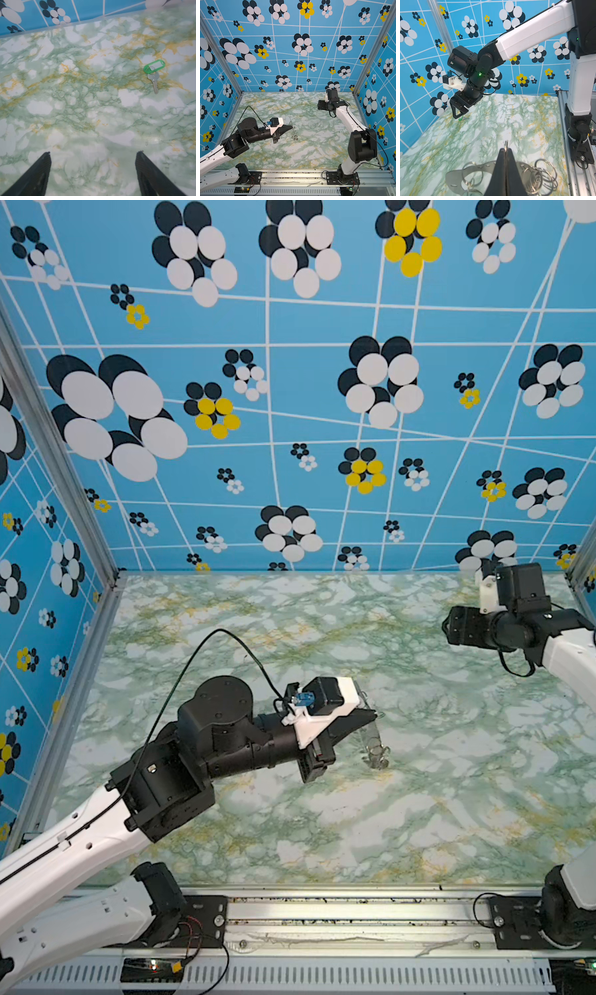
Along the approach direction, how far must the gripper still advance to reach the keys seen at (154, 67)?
about 19.1 centimeters
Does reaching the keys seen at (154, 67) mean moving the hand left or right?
right
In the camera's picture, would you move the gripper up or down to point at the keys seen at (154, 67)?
up
